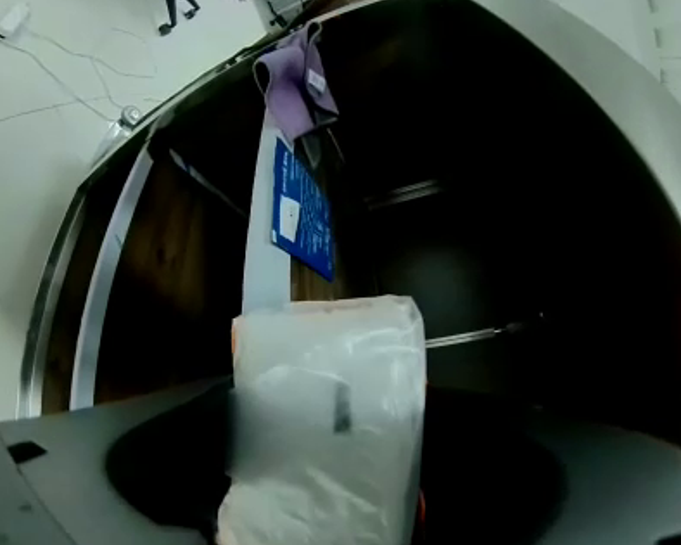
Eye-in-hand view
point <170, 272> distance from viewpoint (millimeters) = 397
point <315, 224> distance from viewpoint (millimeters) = 236
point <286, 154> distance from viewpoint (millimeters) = 208
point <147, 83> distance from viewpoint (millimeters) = 782
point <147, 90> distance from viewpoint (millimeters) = 787
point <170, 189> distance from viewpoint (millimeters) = 417
